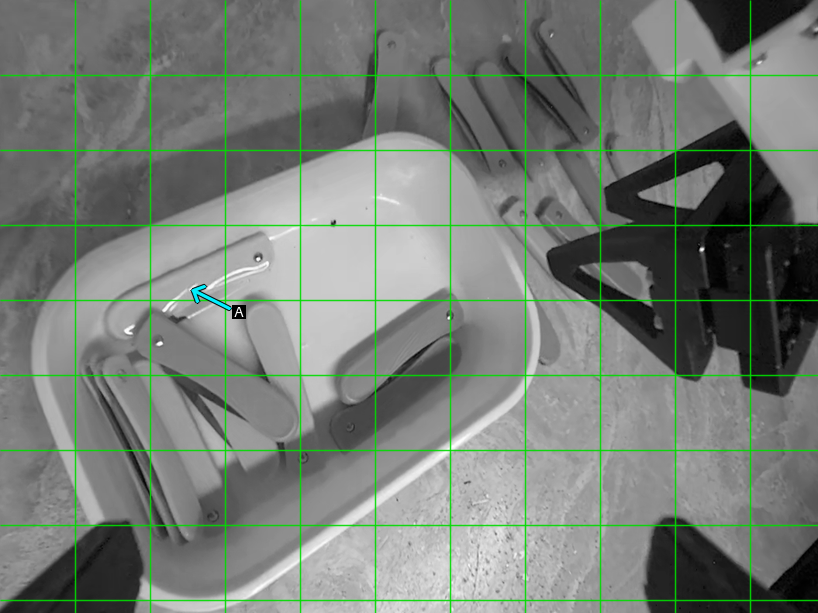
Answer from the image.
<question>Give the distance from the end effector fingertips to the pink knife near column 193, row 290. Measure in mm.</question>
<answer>235 mm.</answer>
